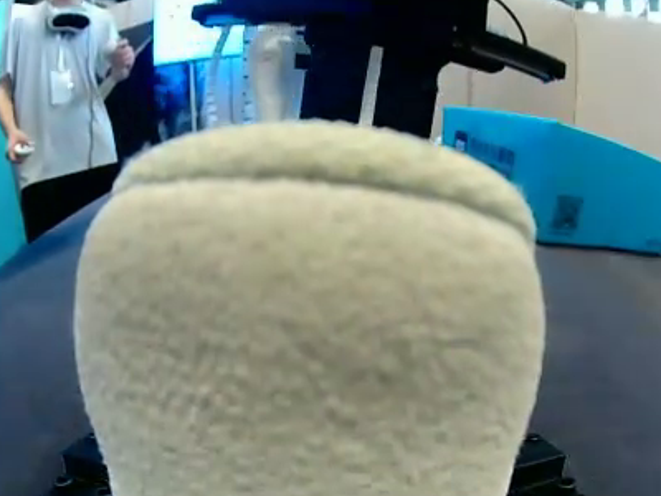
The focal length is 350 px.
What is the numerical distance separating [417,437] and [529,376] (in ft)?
0.068

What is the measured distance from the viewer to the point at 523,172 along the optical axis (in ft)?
1.240

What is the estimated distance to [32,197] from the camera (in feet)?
2.704

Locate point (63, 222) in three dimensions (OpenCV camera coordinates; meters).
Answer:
(-0.402, -0.053, 0.416)

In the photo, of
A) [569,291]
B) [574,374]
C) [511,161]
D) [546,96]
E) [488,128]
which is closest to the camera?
[574,374]

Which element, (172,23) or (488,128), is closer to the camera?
(488,128)

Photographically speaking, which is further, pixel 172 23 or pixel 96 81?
pixel 172 23

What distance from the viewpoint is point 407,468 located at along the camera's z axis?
0.130 ft

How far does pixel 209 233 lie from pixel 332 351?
0.069ft

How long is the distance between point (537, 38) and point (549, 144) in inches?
80.63

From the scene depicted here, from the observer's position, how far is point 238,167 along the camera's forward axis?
0.149ft

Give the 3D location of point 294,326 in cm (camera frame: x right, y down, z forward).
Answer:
(-0.4, 0.9, 4.0)

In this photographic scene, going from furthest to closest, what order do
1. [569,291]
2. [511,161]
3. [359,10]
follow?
[511,161] → [569,291] → [359,10]

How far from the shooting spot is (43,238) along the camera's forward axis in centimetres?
35.7

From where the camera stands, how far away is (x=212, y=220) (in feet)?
0.138

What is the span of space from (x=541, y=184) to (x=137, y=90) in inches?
79.86

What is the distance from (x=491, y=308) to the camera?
0.139 ft

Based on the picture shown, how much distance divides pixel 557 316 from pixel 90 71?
1.406 metres

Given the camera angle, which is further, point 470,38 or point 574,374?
point 574,374

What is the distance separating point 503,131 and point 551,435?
0.405 metres

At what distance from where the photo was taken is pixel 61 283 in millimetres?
247

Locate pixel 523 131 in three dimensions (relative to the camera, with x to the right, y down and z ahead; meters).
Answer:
(0.236, -0.150, 0.368)

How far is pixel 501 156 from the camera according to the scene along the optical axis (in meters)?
0.425
